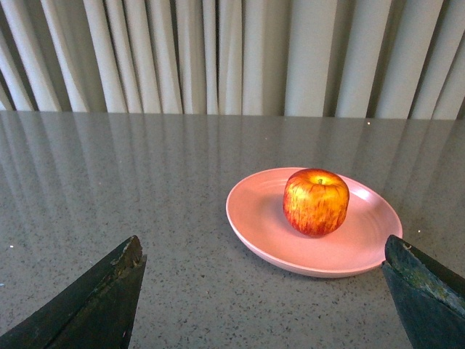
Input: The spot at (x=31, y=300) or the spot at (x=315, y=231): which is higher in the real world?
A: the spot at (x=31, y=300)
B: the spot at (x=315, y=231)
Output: B: the spot at (x=315, y=231)
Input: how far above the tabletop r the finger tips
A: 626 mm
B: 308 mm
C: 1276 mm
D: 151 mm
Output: D: 151 mm
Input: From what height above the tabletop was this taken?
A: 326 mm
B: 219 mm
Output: B: 219 mm
